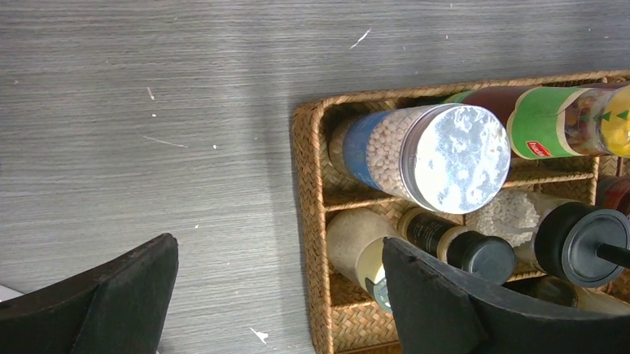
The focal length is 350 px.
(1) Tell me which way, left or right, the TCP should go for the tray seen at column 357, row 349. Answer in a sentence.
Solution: Measured against the claw, the tray seen at column 357, row 349 lies right.
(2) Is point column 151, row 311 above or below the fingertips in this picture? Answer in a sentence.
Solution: In the picture, point column 151, row 311 is below the fingertips.
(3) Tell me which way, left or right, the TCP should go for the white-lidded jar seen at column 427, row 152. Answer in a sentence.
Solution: Measured against the claw, the white-lidded jar seen at column 427, row 152 lies right.
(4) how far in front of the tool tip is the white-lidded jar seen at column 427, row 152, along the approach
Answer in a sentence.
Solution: In the gripper's forward direction, the gap from the tips to the white-lidded jar seen at column 427, row 152 measures 4.8 cm.
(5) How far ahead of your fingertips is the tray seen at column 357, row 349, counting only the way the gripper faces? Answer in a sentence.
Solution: Along where the gripper points, the separation between its tips and the tray seen at column 357, row 349 is 3.0 cm.
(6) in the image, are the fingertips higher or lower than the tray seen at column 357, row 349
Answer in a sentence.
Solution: The fingertips are higher in the image.
